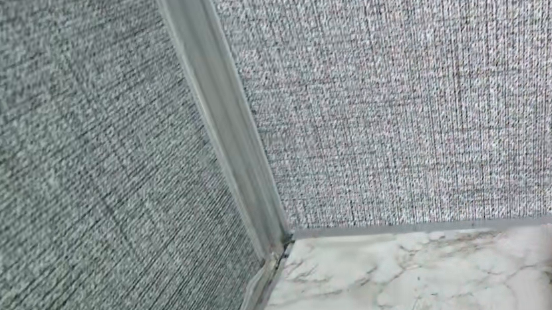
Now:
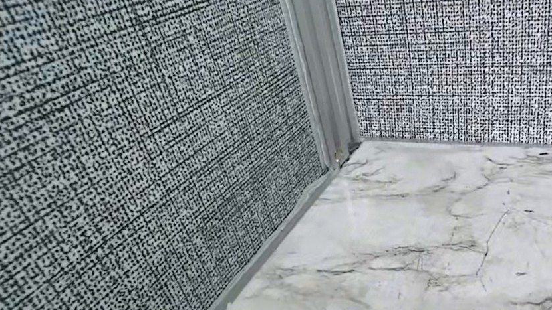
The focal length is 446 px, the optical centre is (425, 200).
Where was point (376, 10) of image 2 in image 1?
[293, 133]
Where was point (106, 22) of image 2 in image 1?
[86, 222]
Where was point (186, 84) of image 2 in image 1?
[148, 242]
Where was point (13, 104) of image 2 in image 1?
out of view
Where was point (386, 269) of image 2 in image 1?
out of view
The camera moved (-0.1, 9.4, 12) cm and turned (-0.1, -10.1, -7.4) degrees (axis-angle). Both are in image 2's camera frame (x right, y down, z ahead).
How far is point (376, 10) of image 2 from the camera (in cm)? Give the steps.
In image 1: (293, 133)
Lens distortion: small, but non-square pixels can throw off triangulation
Depth ≈ 47.7 cm
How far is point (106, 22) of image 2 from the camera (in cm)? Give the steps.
In image 1: (86, 222)
Lens distortion: small, but non-square pixels can throw off triangulation
Depth ≈ 29.5 cm
